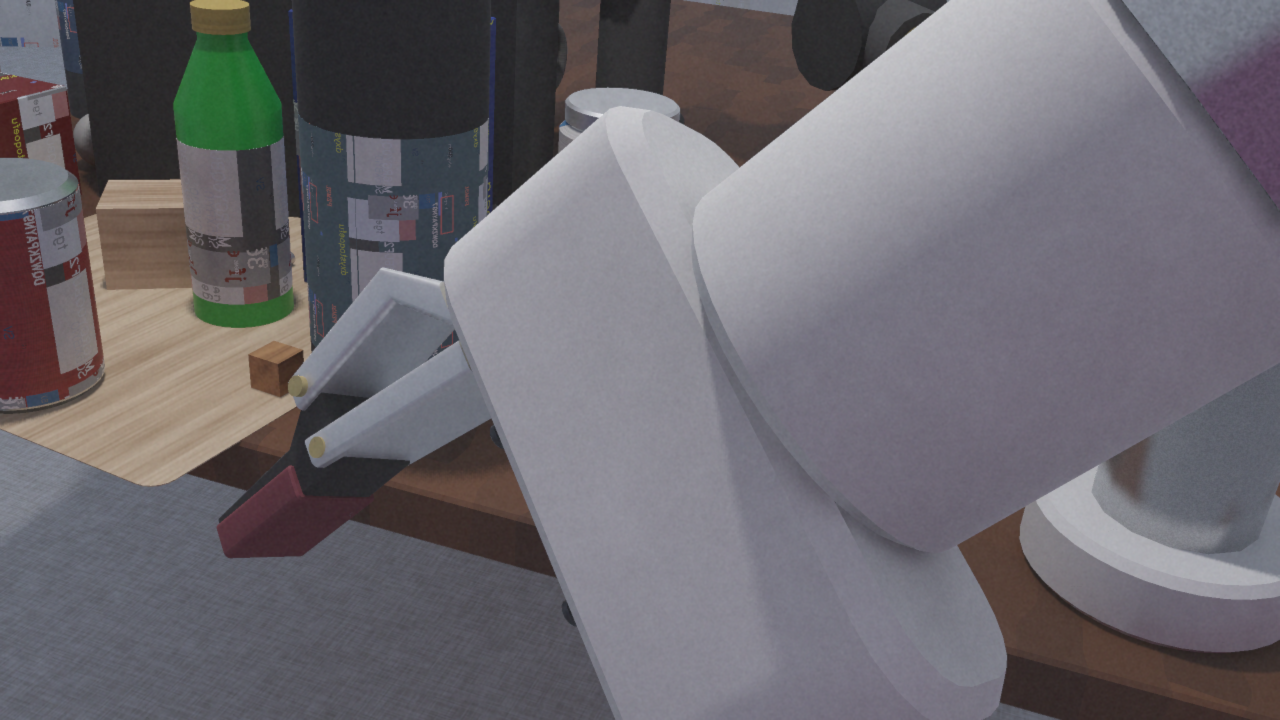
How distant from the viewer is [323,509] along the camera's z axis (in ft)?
0.85

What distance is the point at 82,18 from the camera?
801 mm

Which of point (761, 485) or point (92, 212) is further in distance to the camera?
point (92, 212)

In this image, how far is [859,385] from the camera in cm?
16.0

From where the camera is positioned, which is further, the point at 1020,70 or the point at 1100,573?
the point at 1100,573

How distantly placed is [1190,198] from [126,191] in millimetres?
704

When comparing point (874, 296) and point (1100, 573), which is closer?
point (874, 296)

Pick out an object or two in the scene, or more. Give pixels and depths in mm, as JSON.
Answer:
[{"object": "bottle", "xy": [233, 174], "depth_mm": 649}]

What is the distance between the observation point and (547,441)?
0.20 metres

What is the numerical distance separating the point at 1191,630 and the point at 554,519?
38.5cm

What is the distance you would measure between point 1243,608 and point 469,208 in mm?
374

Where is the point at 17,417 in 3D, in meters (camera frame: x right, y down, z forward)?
(-0.307, 0.028, 0.586)

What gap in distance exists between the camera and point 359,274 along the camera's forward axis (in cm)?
55.1

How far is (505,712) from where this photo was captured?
1.31 metres

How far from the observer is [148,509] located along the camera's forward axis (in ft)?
5.25

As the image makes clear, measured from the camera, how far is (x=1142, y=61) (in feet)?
0.47

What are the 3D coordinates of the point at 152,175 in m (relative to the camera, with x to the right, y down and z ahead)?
(-0.348, -0.132, 0.848)
